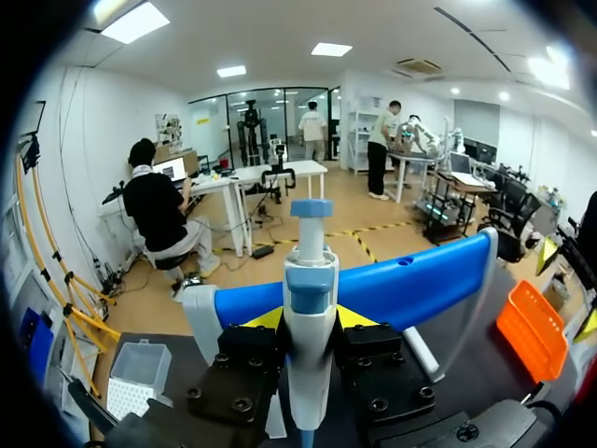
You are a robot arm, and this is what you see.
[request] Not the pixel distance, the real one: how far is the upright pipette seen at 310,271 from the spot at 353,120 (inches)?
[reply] roughly 182.5 inches
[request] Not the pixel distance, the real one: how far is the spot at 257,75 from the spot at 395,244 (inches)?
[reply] roughly 190.6 inches
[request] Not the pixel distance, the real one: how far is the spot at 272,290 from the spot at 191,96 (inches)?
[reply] roughly 239.5 inches
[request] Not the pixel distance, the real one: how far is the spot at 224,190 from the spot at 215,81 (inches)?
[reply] roughly 167.1 inches
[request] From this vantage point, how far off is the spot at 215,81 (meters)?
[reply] roughly 3.420 meters
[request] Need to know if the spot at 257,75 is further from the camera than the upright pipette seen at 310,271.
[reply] yes
